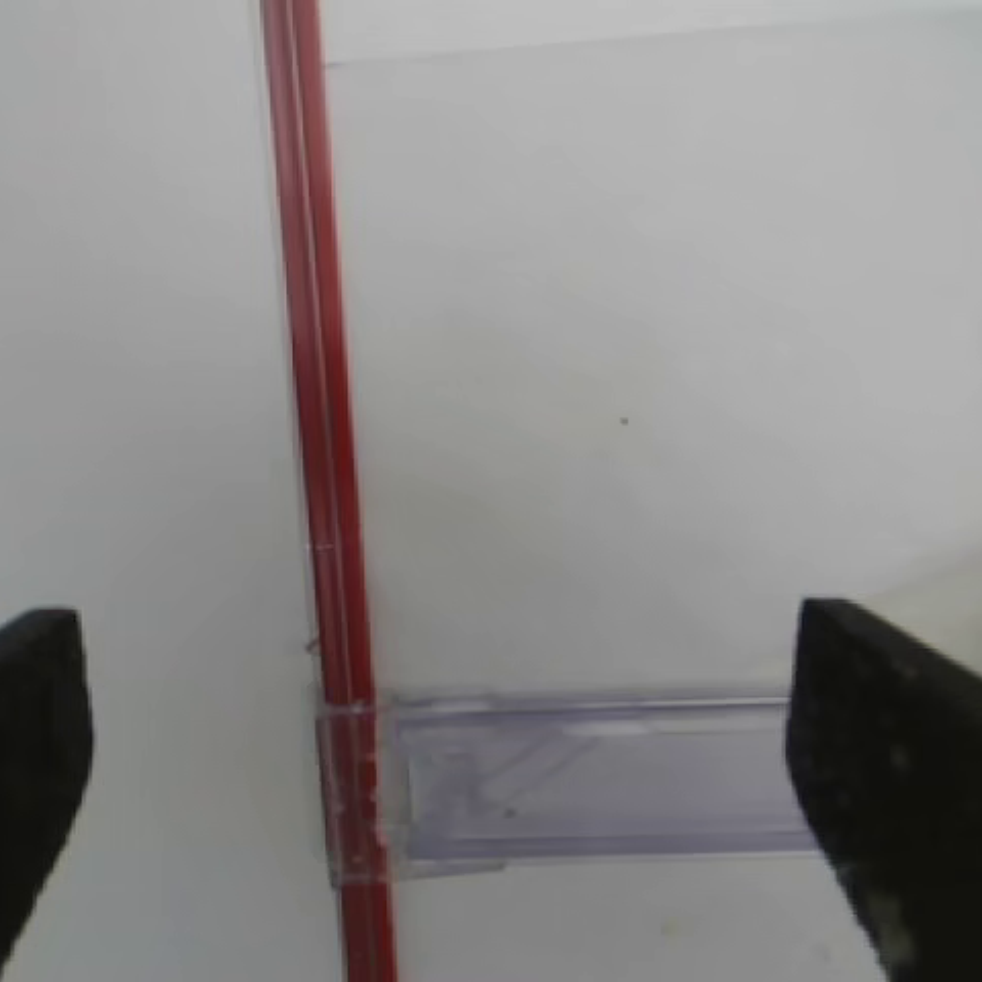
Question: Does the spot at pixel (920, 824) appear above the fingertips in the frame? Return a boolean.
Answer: false

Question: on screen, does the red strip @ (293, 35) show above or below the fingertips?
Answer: above

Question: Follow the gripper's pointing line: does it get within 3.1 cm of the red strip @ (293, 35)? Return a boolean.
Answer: false

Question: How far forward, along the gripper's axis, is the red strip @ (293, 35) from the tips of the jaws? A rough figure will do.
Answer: about 10 cm

